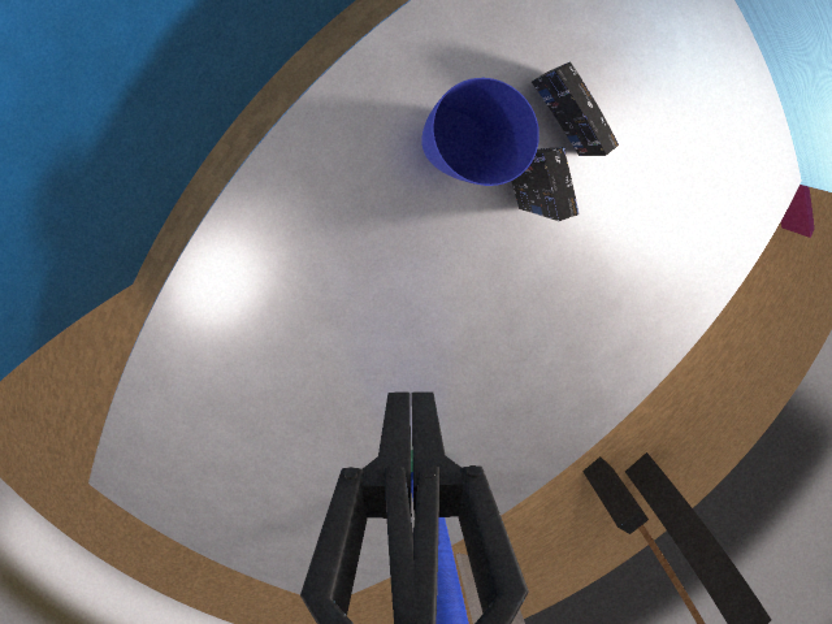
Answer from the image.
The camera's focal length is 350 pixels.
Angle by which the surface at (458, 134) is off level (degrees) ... 0°
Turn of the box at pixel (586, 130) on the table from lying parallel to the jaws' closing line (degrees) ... 51°
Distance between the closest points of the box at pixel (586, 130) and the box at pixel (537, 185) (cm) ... 6 centimeters
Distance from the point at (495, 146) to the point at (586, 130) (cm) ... 11 centimeters
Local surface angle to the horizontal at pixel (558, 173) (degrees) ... 0°
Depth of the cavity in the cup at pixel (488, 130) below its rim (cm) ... 11 centimeters
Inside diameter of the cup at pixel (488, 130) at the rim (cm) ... 9 centimeters
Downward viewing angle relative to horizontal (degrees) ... 66°
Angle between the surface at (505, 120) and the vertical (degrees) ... 4°
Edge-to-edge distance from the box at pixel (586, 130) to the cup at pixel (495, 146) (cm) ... 8 centimeters
